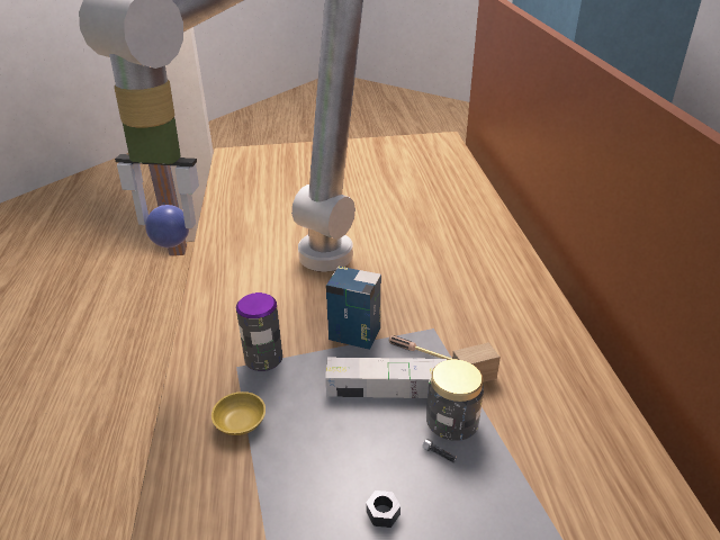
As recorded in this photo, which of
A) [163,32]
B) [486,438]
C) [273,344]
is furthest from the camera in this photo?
[273,344]

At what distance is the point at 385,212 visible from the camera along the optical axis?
56.98 inches

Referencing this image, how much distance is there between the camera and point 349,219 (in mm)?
1225

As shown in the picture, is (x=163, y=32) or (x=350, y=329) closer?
(x=163, y=32)

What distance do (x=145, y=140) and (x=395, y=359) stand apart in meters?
0.500

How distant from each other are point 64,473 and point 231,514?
1034mm

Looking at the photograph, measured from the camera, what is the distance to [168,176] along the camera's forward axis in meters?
2.246

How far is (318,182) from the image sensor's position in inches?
45.97

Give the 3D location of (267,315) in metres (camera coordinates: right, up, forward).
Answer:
(-0.146, -0.072, 0.939)

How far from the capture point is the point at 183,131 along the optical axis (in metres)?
2.260

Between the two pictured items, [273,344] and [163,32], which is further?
[273,344]

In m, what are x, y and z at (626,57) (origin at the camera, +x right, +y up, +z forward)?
(0.938, 0.750, 2.199)

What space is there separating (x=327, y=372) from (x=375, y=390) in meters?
0.079

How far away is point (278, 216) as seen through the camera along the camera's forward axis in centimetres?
143.8

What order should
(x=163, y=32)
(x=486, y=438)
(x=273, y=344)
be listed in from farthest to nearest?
(x=273, y=344)
(x=486, y=438)
(x=163, y=32)

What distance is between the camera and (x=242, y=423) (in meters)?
0.906

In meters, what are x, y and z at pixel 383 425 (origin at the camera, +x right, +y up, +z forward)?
(0.034, -0.234, 0.908)

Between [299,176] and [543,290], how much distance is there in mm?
734

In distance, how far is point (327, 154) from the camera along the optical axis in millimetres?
1142

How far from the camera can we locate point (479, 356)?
3.156 feet

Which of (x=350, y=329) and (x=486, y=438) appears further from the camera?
(x=350, y=329)

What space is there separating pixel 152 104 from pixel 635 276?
77.0cm

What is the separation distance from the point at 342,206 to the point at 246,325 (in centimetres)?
35.5
